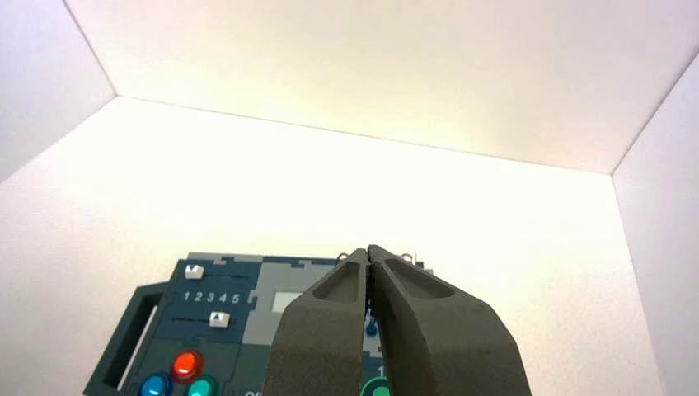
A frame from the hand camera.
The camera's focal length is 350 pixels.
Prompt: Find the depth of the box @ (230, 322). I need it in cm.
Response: Roughly 36.8 cm from the viewpoint.

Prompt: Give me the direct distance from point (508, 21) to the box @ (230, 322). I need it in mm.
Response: Somewhere around 517 mm.

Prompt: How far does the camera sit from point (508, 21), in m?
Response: 0.474 m.

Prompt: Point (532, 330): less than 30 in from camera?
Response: Yes.

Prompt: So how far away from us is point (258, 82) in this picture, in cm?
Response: That's 68.5 cm.

